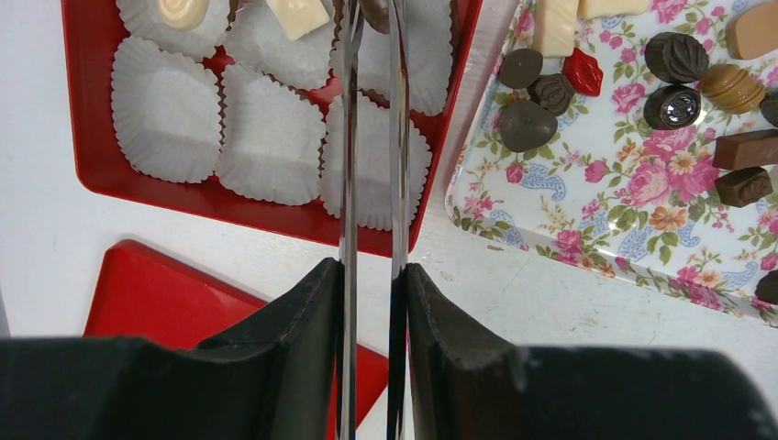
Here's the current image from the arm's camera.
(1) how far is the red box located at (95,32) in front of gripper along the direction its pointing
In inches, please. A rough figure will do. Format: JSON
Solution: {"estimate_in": 5}
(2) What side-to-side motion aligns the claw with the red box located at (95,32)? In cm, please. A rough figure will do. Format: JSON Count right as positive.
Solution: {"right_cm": -15}
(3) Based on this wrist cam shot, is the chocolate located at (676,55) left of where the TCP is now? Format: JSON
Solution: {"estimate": false}
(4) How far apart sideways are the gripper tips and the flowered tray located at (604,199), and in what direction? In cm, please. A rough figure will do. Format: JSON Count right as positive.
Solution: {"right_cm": 16}
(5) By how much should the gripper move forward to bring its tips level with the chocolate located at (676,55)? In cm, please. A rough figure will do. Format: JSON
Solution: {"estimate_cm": 14}
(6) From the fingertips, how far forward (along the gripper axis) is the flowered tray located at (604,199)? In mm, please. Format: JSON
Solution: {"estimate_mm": 109}
